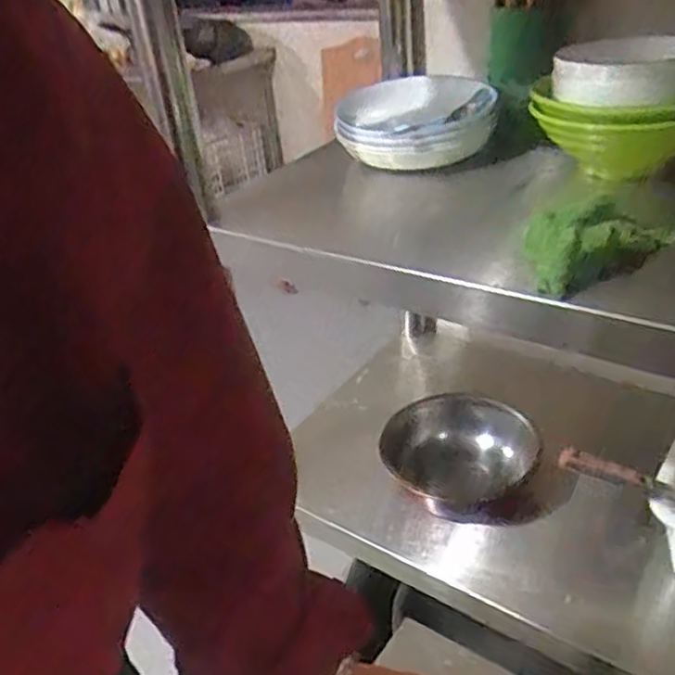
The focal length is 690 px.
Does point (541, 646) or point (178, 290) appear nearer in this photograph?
point (178, 290)

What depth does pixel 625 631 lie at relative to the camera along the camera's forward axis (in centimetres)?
71.4

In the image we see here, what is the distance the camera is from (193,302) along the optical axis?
0.338m

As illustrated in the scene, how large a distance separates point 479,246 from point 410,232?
0.374 ft

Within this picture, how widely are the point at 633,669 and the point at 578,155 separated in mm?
537

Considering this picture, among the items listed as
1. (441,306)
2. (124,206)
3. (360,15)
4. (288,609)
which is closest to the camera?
(124,206)

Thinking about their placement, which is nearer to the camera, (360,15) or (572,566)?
(572,566)

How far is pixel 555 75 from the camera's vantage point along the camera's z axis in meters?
0.747

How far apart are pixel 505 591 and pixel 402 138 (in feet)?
1.757

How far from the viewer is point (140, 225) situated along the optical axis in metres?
0.312

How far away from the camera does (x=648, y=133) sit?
0.665 meters

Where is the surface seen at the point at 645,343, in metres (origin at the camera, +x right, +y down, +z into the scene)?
(0.234, 0.005, 0.522)

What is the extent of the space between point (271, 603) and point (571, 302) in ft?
1.022

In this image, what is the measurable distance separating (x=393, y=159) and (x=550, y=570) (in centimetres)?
51.6

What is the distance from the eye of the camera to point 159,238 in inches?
12.35

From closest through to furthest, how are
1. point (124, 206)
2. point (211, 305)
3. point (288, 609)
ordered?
point (124, 206) → point (211, 305) → point (288, 609)

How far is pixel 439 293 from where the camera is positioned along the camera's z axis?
2.019ft

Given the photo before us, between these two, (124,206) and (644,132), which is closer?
(124,206)

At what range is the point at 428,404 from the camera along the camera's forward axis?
3.162 ft

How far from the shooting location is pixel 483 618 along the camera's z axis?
782 millimetres

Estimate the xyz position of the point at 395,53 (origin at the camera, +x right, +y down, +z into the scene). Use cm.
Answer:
(9.2, -44.9, 108.6)

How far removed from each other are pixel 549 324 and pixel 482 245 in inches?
9.24

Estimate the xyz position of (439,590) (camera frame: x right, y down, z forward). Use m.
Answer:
(0.120, 0.298, 0.810)
